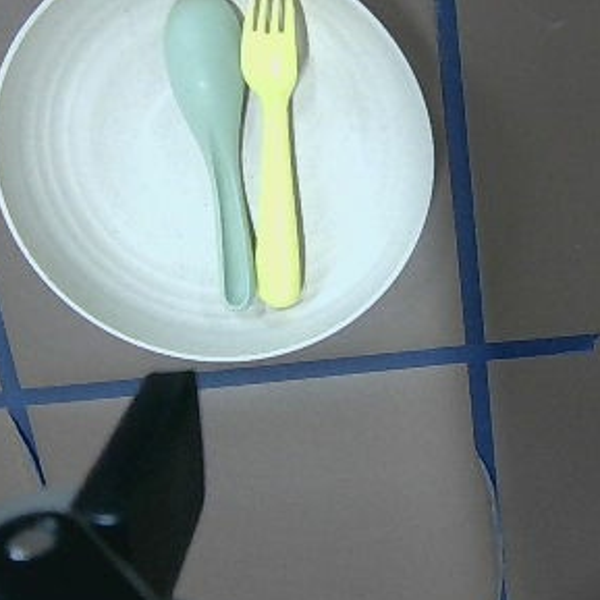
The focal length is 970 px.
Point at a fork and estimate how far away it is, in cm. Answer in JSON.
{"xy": [270, 21], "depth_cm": 43.0}
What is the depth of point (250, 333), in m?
0.474
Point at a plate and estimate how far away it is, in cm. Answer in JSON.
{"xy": [100, 181], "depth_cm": 46.3}
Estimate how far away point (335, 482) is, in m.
0.516
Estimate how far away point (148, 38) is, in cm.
44.3
